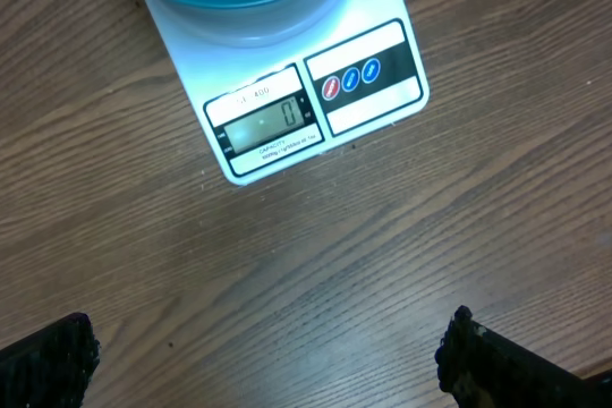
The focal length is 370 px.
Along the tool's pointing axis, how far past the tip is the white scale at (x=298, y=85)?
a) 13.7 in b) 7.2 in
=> b) 7.2 in
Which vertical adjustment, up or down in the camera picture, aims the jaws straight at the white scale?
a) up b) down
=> a) up
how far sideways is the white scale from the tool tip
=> 0.6 in to the right.
